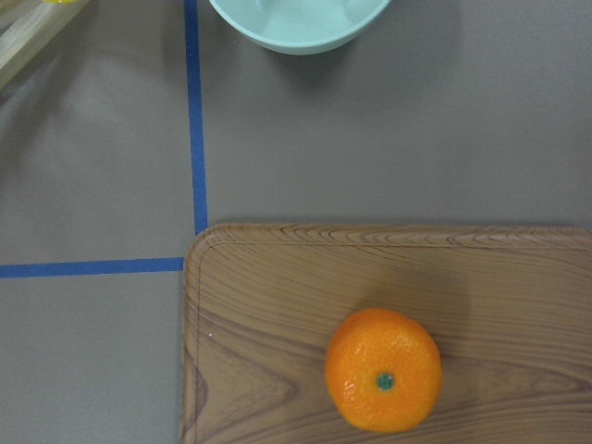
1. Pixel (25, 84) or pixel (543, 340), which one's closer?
Pixel (543, 340).
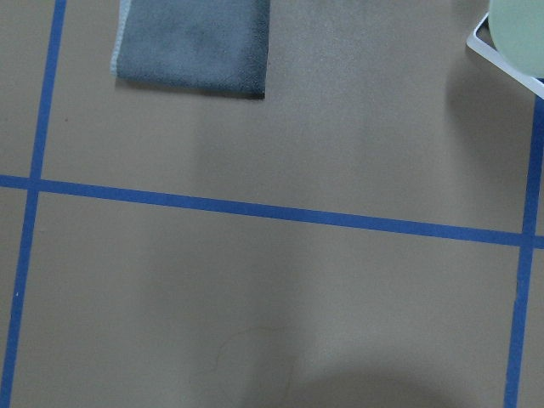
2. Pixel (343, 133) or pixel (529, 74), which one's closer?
Pixel (529, 74).
